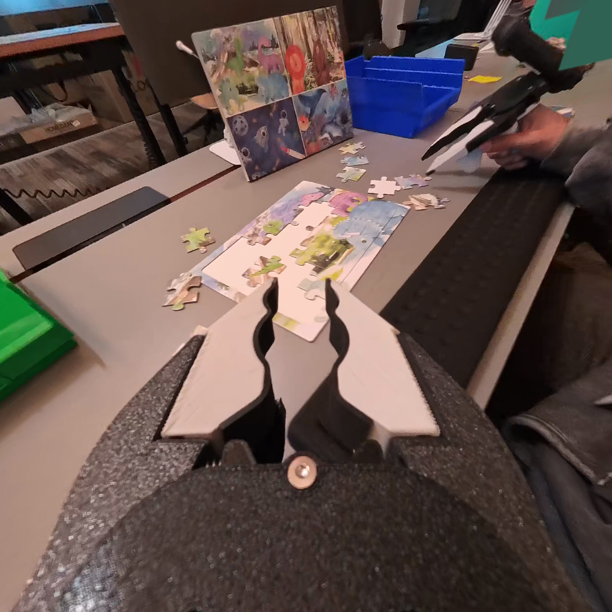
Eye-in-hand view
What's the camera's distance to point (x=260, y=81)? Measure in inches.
18.4 in
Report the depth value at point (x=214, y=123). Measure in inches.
99.4 in
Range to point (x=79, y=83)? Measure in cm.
301.1 cm
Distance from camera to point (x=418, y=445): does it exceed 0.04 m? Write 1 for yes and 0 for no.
1
